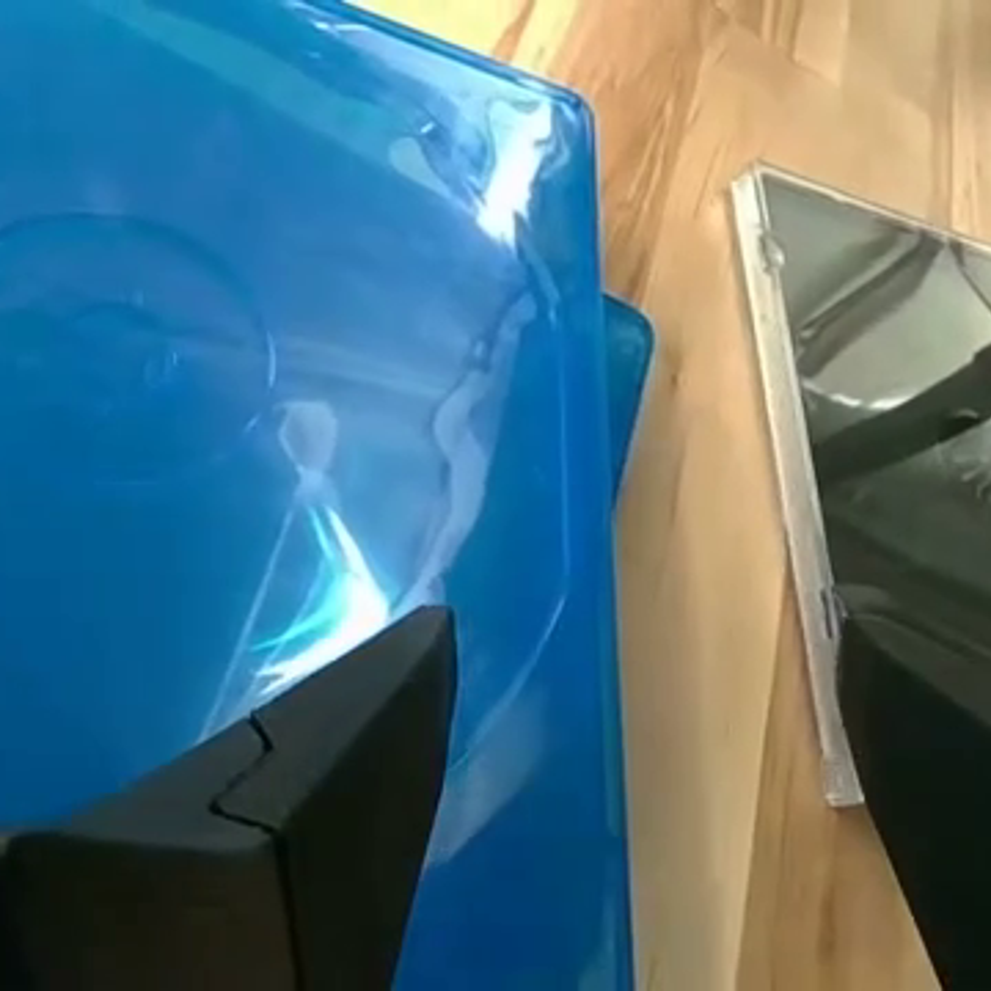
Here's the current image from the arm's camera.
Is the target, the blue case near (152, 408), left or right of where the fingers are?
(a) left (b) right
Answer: (a) left
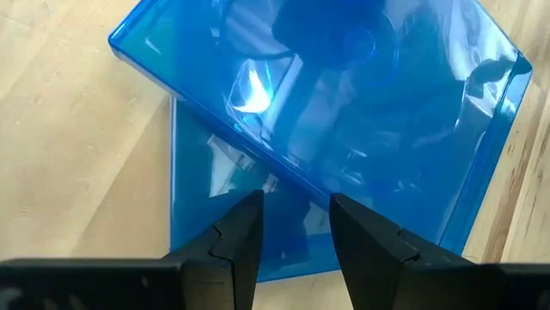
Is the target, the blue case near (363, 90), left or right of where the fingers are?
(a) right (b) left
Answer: (a) right
